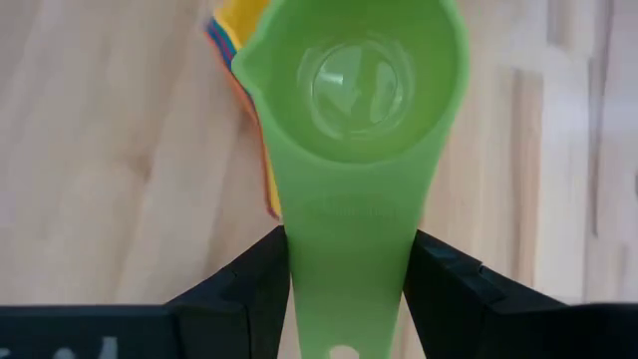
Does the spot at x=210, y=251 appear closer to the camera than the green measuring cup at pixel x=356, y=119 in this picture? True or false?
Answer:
false
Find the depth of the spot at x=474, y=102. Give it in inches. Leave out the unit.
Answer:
9.7
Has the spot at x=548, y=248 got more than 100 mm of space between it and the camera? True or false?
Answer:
true
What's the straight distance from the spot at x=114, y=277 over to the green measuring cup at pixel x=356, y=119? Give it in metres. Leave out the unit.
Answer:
0.178
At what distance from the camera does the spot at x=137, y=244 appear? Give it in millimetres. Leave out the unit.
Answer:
195
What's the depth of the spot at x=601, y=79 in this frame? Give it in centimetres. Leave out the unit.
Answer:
27.1
